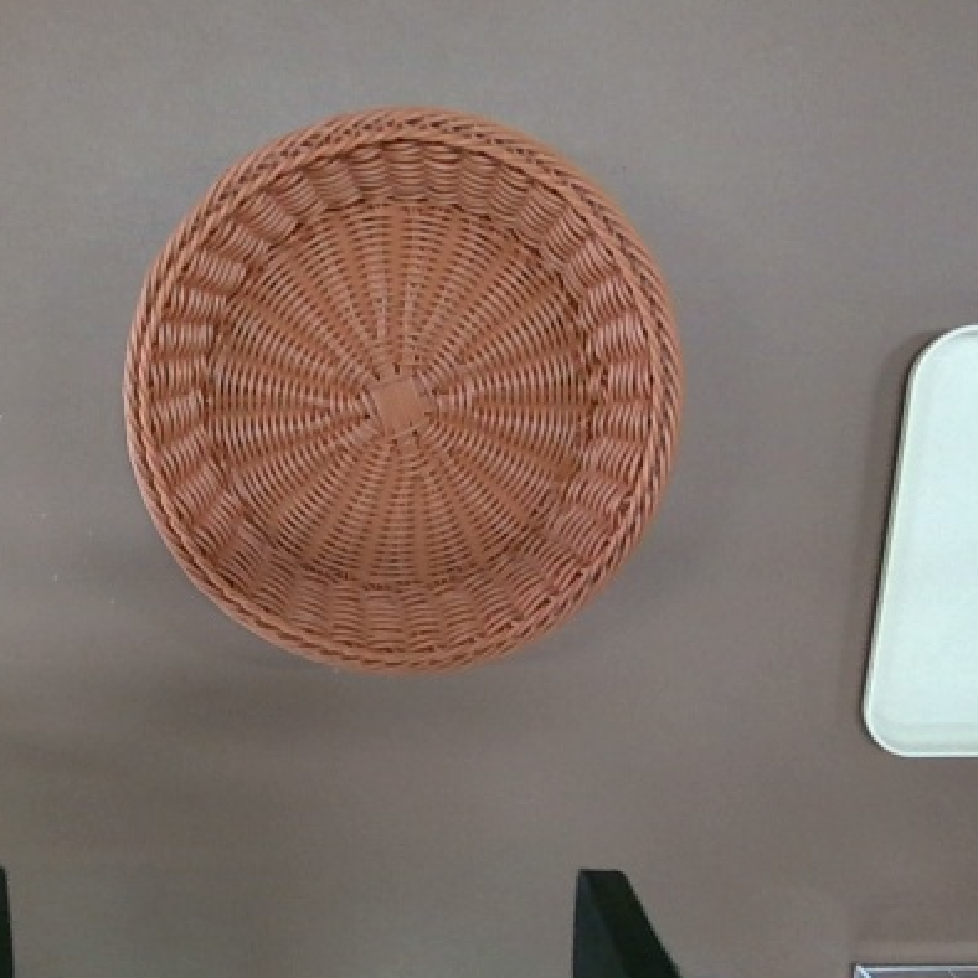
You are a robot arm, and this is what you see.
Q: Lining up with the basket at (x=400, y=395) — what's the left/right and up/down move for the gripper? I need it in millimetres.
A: right 31 millimeters, then up 89 millimeters
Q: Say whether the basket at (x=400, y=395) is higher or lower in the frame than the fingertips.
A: higher
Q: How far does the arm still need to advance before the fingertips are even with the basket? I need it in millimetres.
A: 400 millimeters
